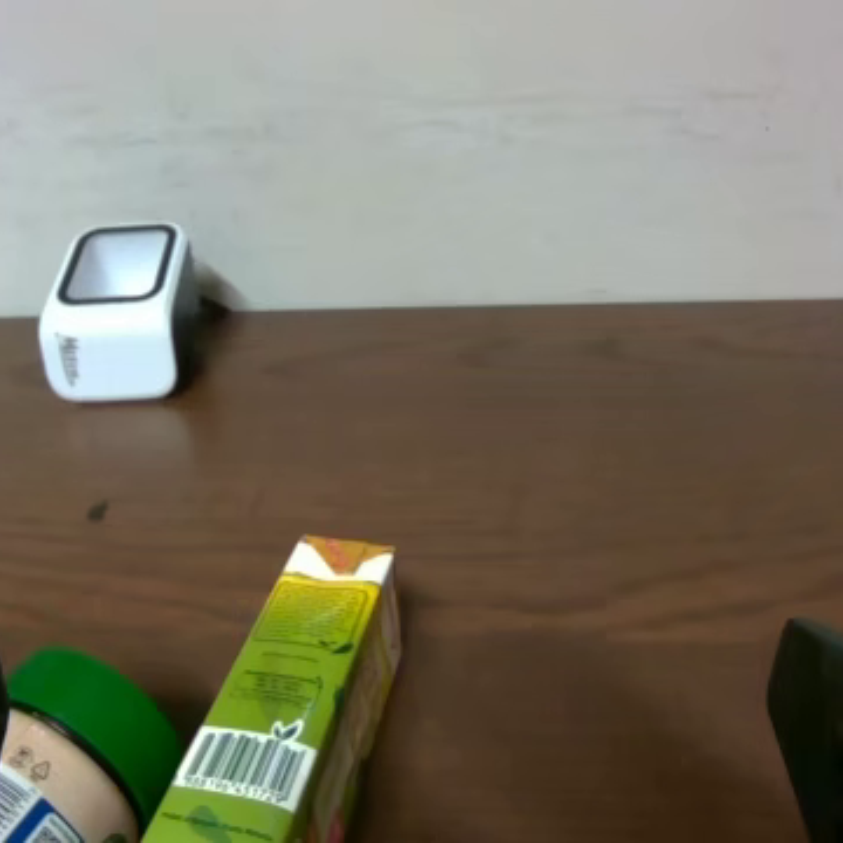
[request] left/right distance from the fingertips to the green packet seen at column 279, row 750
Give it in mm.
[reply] left by 26
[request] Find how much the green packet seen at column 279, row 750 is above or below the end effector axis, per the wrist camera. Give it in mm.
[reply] down by 98
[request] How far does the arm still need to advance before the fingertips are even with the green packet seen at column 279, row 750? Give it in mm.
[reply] 79
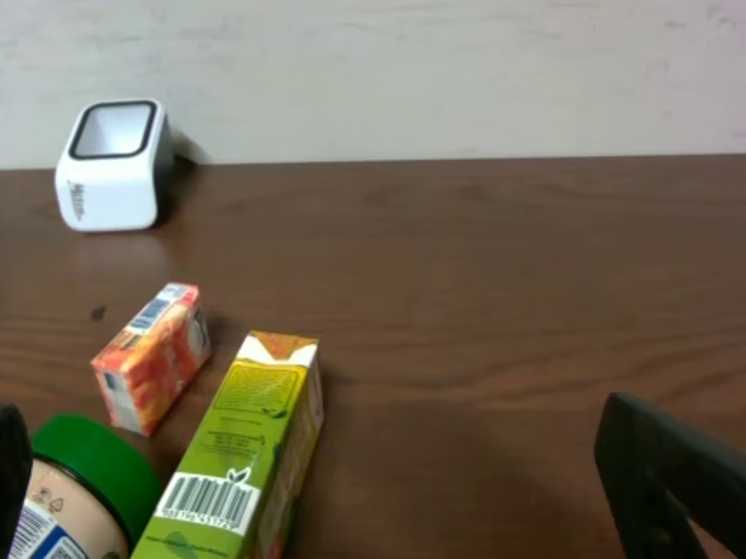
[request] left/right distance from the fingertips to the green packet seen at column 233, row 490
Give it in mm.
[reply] left by 26
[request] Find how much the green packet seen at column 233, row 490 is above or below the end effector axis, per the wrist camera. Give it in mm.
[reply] down by 98
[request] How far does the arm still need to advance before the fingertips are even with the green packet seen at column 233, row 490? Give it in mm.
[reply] 79
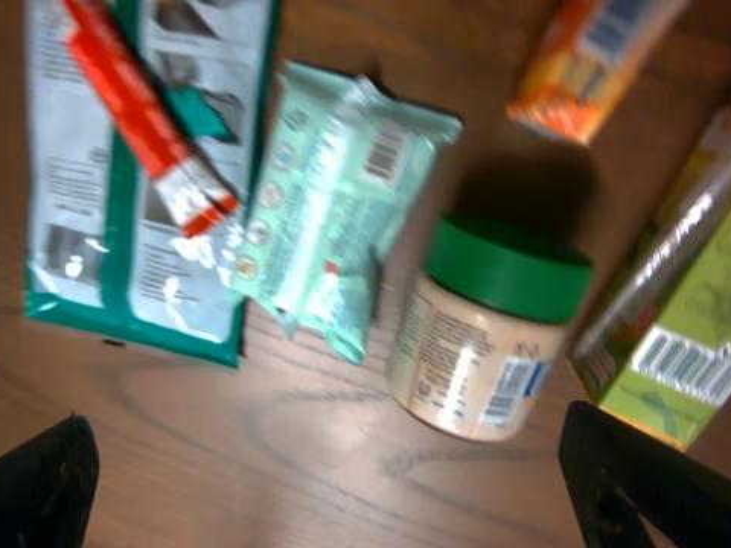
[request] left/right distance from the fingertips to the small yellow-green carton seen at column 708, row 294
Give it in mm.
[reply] right by 141
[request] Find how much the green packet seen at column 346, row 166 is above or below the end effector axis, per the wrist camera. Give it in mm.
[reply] up by 22
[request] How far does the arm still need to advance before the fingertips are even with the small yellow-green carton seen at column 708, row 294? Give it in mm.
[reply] 86
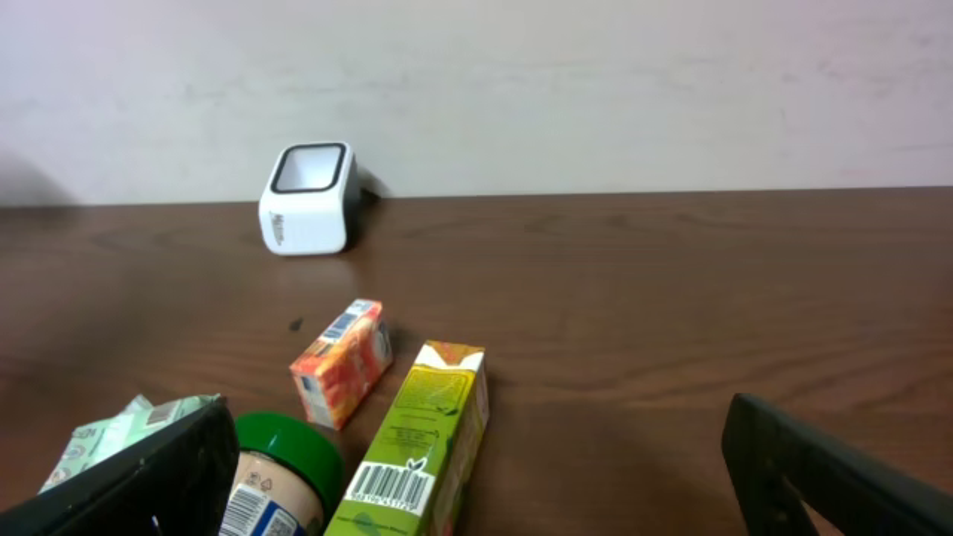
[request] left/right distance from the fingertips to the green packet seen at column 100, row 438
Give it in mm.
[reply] left by 215
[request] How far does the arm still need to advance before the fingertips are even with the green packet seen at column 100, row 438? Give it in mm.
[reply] 136
